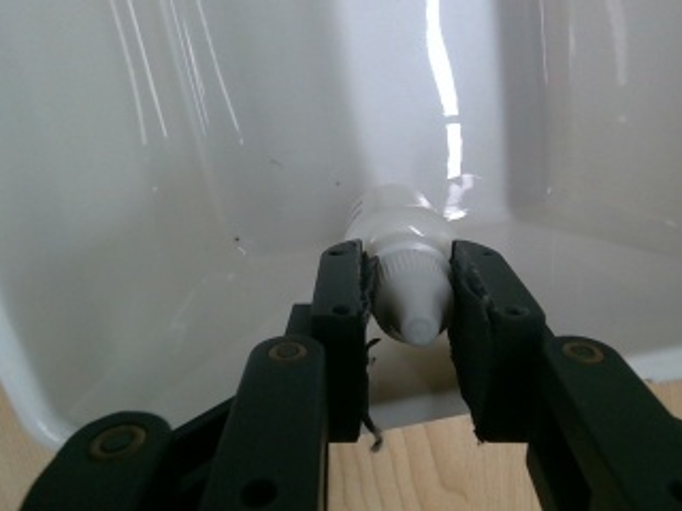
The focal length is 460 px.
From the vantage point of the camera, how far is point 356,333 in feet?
0.254

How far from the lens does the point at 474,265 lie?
9.2 cm

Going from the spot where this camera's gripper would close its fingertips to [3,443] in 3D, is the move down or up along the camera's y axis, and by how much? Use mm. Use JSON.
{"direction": "down", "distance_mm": 87}

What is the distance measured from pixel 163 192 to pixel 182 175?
1.1 centimetres

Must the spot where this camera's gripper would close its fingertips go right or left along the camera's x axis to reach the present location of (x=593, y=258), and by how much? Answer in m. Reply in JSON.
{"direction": "right", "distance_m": 0.067}

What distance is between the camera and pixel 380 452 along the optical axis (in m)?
0.241

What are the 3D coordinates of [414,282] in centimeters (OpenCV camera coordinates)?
(1.5, 0.6, 9.5)

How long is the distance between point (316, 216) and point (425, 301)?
4.84 inches

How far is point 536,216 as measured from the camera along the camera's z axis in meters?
0.201

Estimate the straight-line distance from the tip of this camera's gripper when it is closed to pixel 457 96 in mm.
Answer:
118

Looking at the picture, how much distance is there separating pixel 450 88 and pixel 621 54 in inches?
2.56

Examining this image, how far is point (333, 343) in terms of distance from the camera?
78 millimetres

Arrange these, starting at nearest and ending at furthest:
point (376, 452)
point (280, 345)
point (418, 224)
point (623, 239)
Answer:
point (280, 345) < point (418, 224) < point (623, 239) < point (376, 452)

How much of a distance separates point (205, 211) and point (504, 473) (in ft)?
0.673

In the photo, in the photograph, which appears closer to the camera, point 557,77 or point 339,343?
point 339,343

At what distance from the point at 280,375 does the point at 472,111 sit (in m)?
0.167

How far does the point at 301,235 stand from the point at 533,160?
0.109 m

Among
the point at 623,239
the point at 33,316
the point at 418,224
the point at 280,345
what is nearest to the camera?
the point at 280,345

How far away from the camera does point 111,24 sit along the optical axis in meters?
0.187

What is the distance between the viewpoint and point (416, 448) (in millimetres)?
240

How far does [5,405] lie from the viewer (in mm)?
234

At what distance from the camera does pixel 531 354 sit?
0.074 meters

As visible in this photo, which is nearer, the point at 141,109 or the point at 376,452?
the point at 141,109

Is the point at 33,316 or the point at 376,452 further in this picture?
the point at 376,452

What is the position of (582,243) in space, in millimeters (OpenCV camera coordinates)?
(87, -4, 161)

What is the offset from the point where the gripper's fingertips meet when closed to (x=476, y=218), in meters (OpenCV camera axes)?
(0.046, -0.023, 0.096)

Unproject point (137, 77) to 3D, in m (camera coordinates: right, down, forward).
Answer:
(-0.083, -0.073, 0.194)
